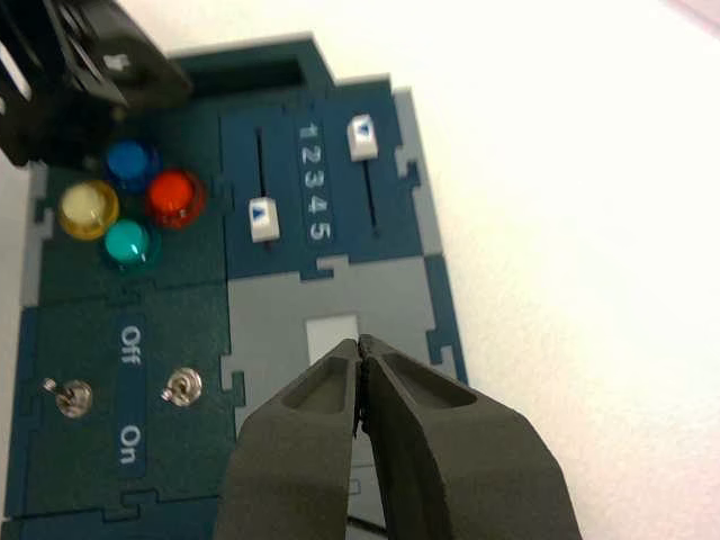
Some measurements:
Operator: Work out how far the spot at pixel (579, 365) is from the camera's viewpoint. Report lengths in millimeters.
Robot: 309 mm
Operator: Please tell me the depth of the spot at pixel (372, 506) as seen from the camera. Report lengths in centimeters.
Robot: 20.6 cm
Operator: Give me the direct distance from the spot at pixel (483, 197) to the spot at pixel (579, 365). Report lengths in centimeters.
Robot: 12.7 cm
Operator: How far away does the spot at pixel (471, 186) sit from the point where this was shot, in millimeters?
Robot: 344 mm
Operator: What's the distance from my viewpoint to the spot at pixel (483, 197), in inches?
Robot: 13.5 in
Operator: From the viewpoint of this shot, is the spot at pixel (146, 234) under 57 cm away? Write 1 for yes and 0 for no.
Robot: 1
